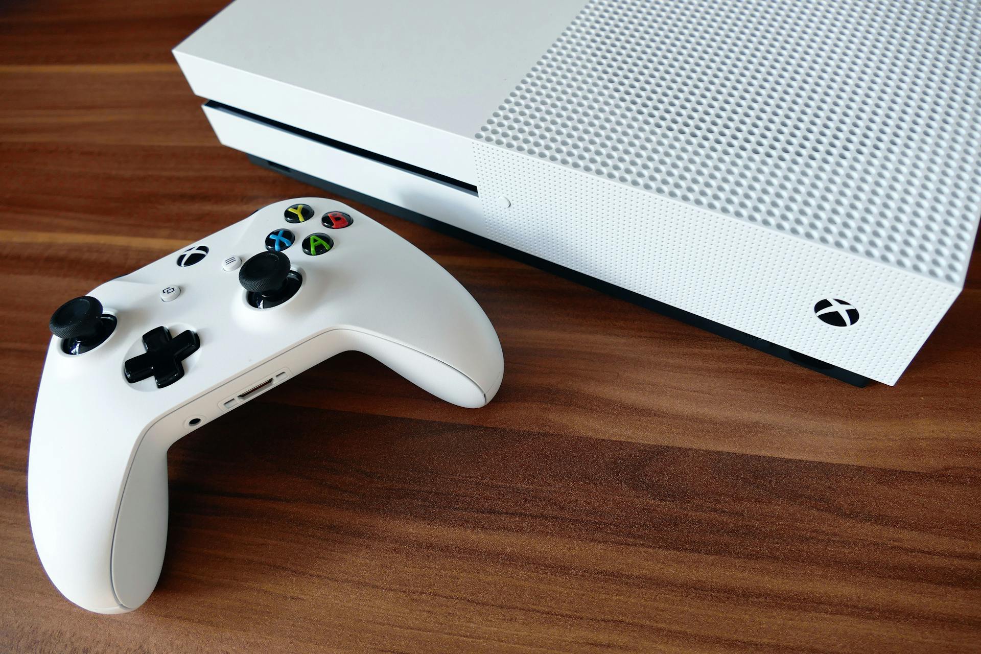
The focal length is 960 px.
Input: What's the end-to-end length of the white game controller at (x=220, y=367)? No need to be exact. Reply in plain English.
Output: It comes to about 16 cm.
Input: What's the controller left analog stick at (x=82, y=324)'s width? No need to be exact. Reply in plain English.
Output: I'd put it at 2 cm.
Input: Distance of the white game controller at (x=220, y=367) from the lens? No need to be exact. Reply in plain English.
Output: I'd estimate 33 cm.
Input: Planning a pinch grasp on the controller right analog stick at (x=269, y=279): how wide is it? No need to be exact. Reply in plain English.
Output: Around 2 cm across.
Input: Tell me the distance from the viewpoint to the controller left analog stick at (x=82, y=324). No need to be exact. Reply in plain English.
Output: I'd estimate 33 cm.
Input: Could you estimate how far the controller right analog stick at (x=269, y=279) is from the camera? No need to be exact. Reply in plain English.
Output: Depth: 33 cm.
